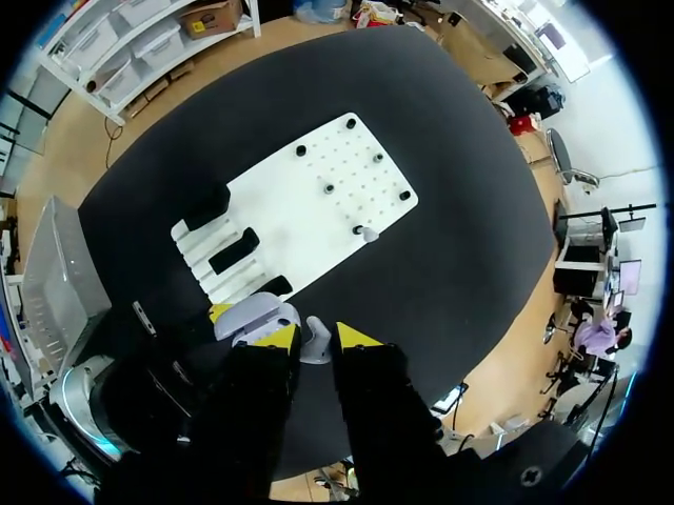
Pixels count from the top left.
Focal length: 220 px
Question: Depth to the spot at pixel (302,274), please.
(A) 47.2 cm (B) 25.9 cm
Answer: B

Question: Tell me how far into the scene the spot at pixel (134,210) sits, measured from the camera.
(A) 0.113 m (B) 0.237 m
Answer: B

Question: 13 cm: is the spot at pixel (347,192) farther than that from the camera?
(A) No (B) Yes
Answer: B

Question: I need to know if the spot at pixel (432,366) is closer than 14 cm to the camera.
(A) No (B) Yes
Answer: A

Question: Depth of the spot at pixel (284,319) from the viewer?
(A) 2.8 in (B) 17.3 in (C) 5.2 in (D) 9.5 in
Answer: C

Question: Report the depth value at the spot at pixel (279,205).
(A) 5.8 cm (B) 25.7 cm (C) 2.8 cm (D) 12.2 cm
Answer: B

